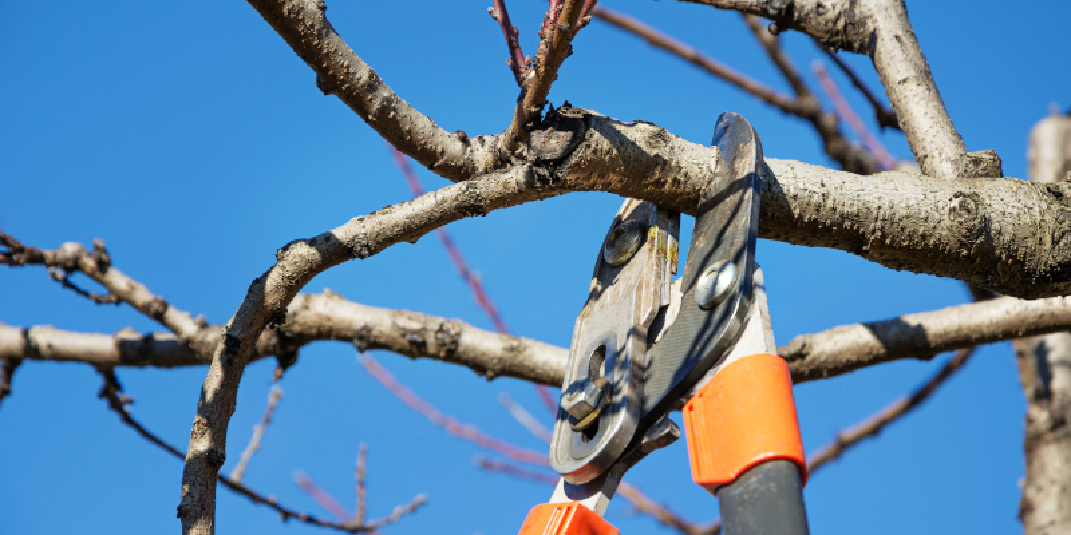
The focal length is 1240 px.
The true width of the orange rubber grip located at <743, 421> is 0.044 metres.
